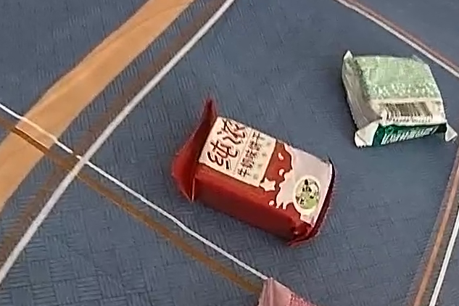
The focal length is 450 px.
[request] If this photo were printed on thin paper and held up to a light, would the small red biscuit packet at <254, 183> look to the right or left of the pale green packet at <396, 96> when seen from the back?
[reply] right
[request] For a person standing opposite the camera and facing it, which side of the pale green packet at <396, 96> is the small red biscuit packet at <254, 183> on from their point of view, right or left?
[reply] right
[request] After rotating the image 180 degrees, would the small red biscuit packet at <254, 183> be shown lower than the pale green packet at <396, 96>?
[reply] no
